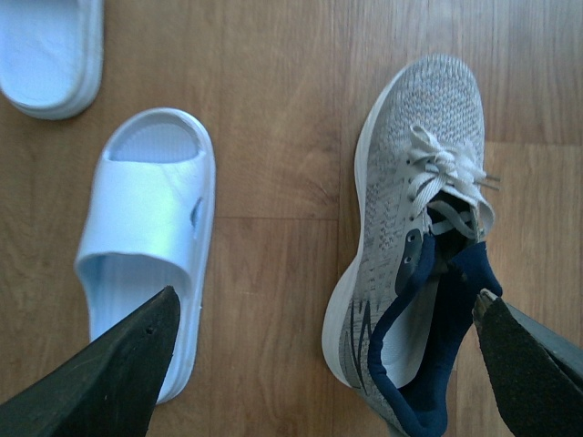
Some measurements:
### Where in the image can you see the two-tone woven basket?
Not in view.

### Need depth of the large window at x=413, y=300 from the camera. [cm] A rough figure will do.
No large window in this image.

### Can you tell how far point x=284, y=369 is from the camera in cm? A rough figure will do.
Approximately 32 centimetres.

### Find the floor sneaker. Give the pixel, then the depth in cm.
x=391, y=209, 24 centimetres

